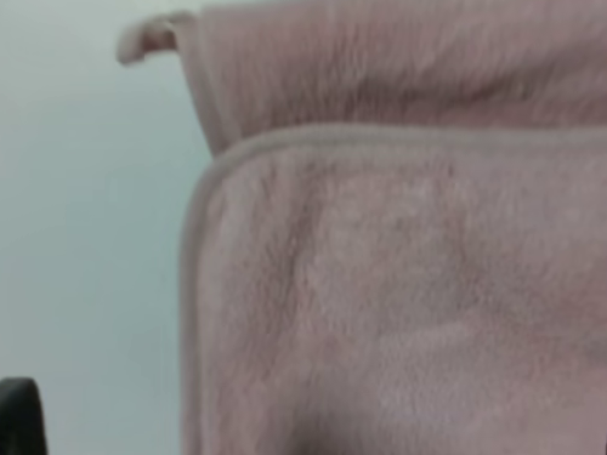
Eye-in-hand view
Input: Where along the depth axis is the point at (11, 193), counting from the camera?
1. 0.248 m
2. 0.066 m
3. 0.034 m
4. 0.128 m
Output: 1
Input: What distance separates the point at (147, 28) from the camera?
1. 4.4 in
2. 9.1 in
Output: 2
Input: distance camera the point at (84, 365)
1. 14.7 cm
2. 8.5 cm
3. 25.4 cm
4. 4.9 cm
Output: 3
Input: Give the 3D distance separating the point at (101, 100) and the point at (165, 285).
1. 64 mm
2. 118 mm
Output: 1
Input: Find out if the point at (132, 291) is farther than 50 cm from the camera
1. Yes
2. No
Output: 2
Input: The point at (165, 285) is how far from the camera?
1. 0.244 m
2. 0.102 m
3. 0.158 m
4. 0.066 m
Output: 1
